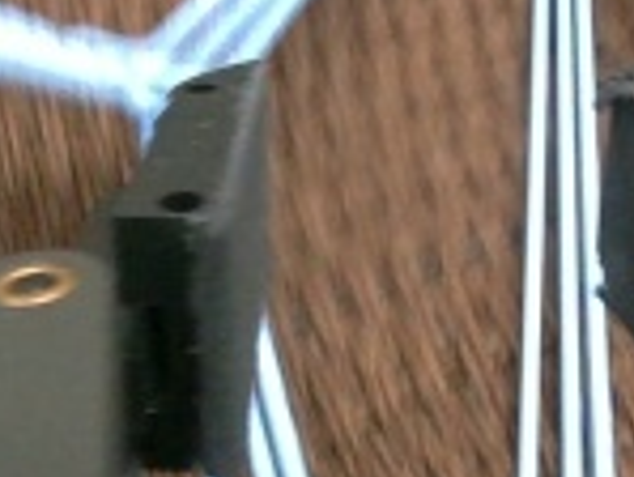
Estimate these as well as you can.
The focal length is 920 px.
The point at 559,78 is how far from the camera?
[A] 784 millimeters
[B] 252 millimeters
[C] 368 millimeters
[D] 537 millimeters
B
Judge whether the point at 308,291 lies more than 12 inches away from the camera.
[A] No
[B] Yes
A
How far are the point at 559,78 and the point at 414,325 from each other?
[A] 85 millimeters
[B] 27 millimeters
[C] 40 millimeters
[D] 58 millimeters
A
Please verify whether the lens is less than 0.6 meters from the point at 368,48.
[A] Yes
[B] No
A
